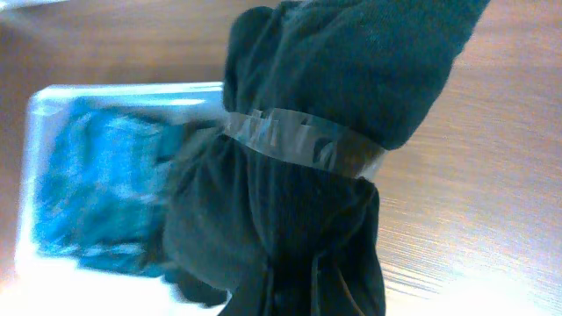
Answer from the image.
Question: Measure the surface at (176, 96) to the surface at (192, 19), straight line. In inches, please.
Answer: That's roughly 8.9 in.

Question: How far apart, point to point, are the surface at (54, 137) and the surface at (493, 65), in inches?
Answer: I'd say 23.0 in.

Question: The surface at (407, 250) closer than the surface at (115, 111)? Reply YES or NO.
Answer: YES

Question: the depth at the surface at (54, 137), in inches?
Answer: The camera is 16.3 in from the surface at (54, 137).

